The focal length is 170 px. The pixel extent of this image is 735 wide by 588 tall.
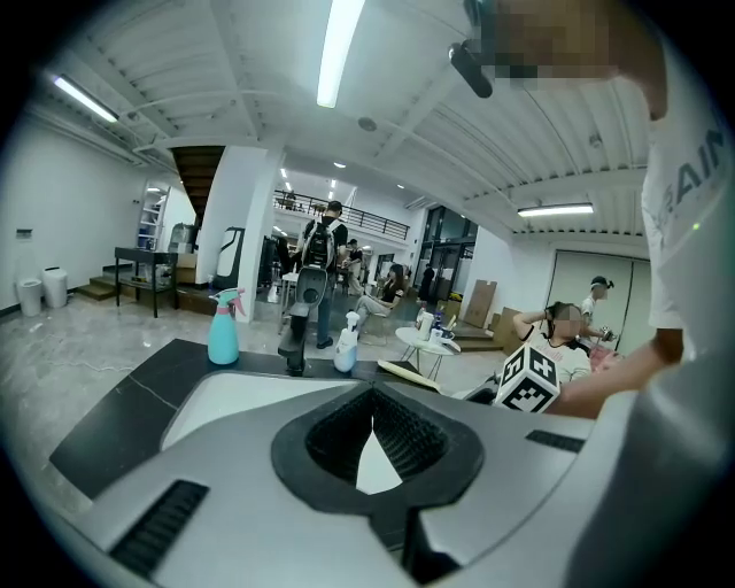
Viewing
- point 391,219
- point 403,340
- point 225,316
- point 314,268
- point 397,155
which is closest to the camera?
point 225,316

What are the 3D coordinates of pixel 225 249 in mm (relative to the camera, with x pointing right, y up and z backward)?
(-2317, 761, -2267)

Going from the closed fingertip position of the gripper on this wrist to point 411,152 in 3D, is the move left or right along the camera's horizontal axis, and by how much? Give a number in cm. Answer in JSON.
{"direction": "right", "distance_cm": 58.6}

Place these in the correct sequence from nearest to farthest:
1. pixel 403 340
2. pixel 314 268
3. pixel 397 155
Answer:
pixel 403 340
pixel 314 268
pixel 397 155

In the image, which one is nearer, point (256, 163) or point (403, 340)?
point (403, 340)

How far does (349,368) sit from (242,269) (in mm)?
2363

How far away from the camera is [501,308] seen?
3.77 metres

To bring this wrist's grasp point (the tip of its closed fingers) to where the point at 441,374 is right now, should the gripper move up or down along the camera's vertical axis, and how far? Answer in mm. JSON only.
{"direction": "down", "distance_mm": 988}

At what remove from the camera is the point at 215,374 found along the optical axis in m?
0.32

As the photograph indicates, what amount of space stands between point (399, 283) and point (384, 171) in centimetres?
173.6

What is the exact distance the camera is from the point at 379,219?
190.20 inches

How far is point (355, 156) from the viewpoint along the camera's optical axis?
2.13m

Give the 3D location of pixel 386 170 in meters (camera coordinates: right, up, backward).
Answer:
(0.246, 1.940, -2.310)

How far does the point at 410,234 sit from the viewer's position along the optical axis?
5104 mm

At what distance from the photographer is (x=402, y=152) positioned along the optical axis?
2.08 meters

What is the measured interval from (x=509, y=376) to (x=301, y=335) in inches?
16.69

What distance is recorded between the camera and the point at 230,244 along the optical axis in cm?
227.1

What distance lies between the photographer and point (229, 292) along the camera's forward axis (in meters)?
0.35

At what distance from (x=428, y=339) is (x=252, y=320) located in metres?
2.45

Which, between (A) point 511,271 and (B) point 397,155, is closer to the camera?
(B) point 397,155

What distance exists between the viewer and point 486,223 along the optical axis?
10.502 ft

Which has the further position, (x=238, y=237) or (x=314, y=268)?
(x=238, y=237)

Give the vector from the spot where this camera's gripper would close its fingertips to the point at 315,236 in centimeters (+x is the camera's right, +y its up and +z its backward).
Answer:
(-55.7, 66.5, -152.7)

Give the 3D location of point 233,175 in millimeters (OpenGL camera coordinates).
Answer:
(-2186, 1959, -2013)

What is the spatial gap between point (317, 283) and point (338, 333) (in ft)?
3.79

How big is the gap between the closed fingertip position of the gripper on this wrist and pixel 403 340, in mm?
1058

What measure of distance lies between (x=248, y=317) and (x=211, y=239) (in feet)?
4.54
